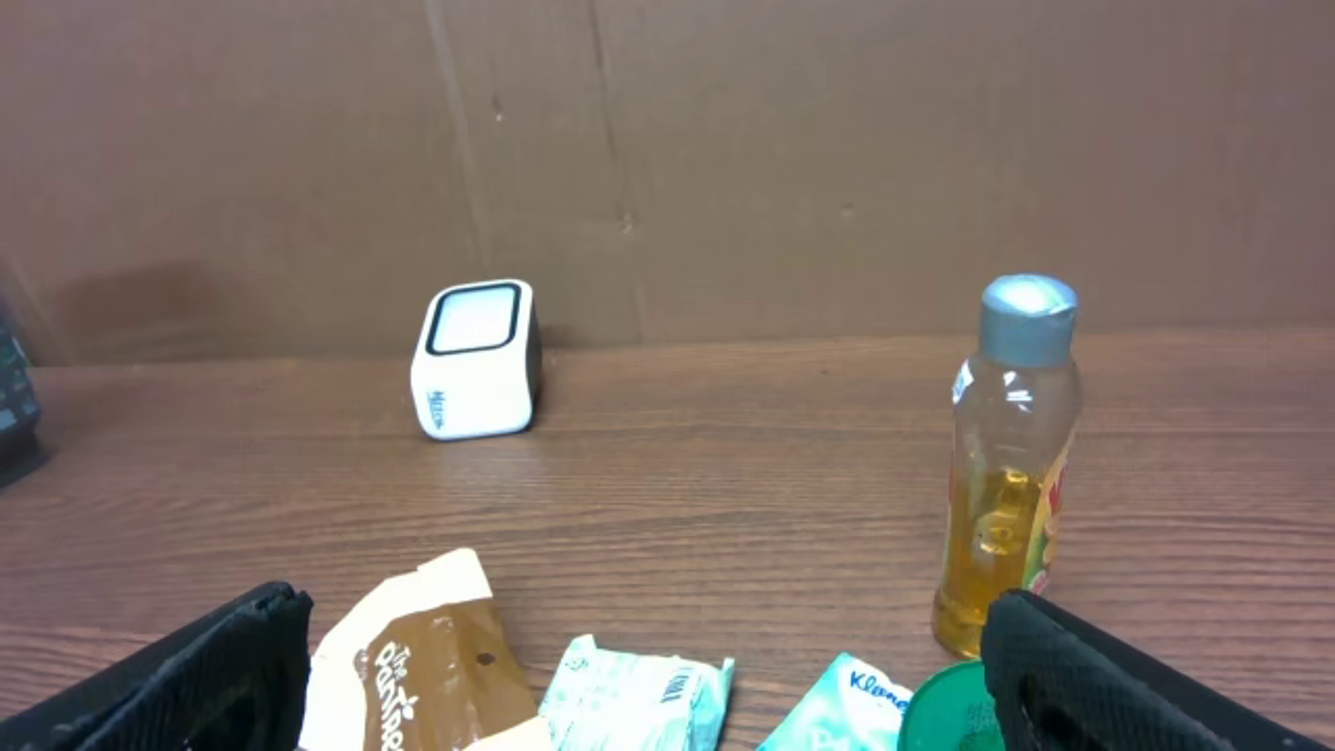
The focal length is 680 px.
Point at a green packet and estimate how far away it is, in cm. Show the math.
Pixel: (628, 701)
Opposite edges: (549, 688), (722, 716)
Size in the image = √((722 - 549)² + (716 - 688)²) = 175 px
Real size ≈ 7.2 cm
Distance from the camera = focal length · real size / size in the image = 680 · 7.2 / 175 = 28.0 cm
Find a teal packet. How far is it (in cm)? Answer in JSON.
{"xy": [845, 718], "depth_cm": 24.6}
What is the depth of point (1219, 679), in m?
0.271
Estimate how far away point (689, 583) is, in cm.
35.9
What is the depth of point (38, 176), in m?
0.712
